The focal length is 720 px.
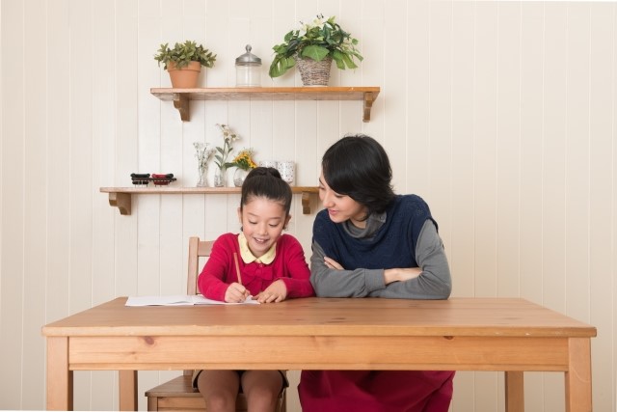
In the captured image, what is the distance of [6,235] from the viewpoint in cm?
338

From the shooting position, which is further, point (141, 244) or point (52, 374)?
point (141, 244)

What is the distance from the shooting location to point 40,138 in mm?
3387

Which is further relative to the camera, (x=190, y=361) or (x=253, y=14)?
(x=253, y=14)

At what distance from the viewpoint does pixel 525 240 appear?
3.34m

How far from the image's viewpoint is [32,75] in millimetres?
3387

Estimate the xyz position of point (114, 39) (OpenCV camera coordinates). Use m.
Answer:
(-0.90, -0.78, 3.36)

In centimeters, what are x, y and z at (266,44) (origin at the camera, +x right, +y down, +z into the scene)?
(-19, -75, 335)

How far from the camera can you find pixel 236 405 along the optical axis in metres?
1.99

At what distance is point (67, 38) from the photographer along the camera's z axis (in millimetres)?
3381

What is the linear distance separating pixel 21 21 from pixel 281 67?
1.27m

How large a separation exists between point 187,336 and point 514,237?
7.17 feet

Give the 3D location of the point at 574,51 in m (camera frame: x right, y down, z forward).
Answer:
(1.23, -0.71, 3.35)

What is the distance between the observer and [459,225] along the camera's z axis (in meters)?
3.32

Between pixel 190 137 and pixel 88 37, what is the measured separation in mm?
671

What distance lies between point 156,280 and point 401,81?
57.5 inches

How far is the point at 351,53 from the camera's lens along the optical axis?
10.4 ft

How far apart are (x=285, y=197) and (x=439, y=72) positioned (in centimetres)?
142

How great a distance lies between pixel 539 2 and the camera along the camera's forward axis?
336cm

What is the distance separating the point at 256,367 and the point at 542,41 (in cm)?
243
